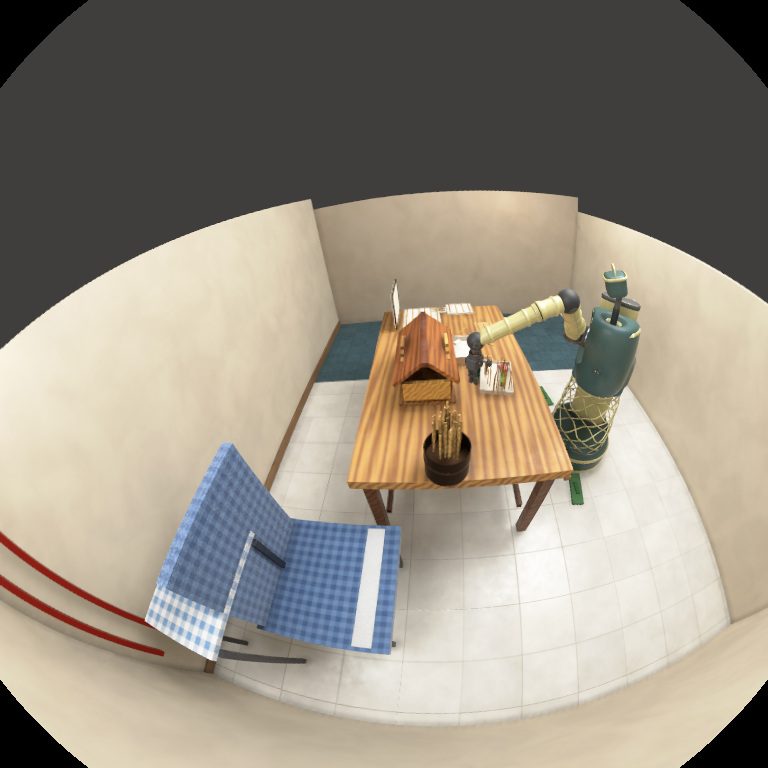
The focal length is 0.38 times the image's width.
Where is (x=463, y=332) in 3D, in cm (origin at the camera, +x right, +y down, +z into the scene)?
(58.2, -37.7, 206.2)

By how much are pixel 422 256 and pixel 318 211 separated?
1449 mm

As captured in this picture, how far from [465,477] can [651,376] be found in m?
2.305

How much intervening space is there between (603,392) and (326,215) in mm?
3471

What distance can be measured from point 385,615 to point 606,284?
73.21 inches

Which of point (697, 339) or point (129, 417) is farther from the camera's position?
point (697, 339)

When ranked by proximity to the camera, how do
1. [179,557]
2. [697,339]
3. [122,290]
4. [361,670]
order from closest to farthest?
[179,557], [122,290], [361,670], [697,339]

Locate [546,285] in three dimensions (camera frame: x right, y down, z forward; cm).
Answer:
(223.6, -135.5, 343.6)

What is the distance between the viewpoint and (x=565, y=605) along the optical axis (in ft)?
3.559

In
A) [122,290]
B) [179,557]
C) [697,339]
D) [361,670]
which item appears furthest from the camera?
[697,339]

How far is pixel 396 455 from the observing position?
4.227 feet

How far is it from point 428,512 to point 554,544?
864 millimetres

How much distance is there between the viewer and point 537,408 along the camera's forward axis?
1366 millimetres

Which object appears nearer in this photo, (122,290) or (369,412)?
(122,290)

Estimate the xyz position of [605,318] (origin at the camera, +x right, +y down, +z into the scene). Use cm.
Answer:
(127.3, -37.6, 131.4)

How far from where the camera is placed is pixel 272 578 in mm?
1023

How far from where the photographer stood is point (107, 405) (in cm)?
83.1

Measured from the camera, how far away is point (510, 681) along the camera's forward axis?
0.828 meters

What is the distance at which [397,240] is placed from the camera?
10.979ft

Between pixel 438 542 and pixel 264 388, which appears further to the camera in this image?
pixel 264 388

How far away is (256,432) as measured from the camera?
79.01 inches

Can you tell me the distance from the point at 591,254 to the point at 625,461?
247.0cm

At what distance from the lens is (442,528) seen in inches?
65.77
